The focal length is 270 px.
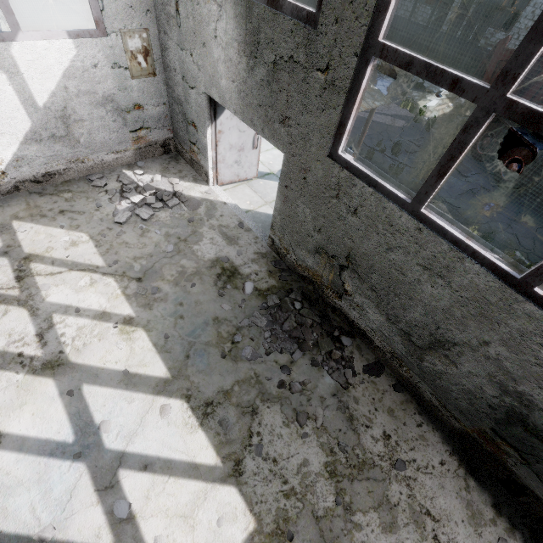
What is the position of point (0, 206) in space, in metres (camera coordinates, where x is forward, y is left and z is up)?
(5.73, 5.73, 1.37)

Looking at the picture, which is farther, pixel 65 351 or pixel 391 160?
pixel 391 160

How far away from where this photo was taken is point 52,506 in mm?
3211

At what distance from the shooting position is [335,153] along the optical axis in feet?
12.0

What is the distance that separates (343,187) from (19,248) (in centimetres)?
604

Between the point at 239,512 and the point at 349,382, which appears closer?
the point at 239,512

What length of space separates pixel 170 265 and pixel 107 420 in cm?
278

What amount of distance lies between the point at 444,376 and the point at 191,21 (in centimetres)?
701

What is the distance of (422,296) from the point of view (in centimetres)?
356

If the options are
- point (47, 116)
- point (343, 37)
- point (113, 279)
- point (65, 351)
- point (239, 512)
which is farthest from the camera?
point (47, 116)

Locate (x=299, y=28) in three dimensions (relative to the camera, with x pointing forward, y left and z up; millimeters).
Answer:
(3209, -336, 2873)

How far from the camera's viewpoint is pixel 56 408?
12.4ft

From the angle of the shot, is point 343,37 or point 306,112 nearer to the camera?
point 343,37

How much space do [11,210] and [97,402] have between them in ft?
15.4

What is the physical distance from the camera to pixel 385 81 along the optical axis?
46.7 feet

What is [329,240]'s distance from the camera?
4.46 meters

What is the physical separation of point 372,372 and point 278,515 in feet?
8.18

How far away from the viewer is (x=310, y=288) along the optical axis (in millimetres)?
5555

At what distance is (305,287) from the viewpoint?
5.58 meters

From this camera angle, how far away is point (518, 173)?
873 cm

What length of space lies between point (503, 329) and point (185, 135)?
7.31 metres

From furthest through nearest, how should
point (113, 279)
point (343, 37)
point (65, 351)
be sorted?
point (113, 279)
point (65, 351)
point (343, 37)

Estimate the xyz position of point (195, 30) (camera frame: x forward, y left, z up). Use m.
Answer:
(4.69, 1.31, 4.17)
